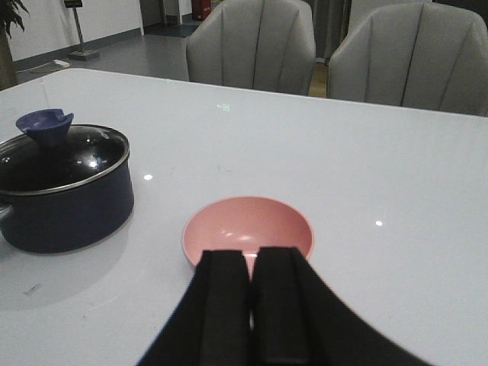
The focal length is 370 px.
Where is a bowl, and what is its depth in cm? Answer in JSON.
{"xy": [248, 224], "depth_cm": 44.0}
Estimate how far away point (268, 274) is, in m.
0.099
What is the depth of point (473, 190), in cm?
55.5
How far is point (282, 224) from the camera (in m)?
0.426
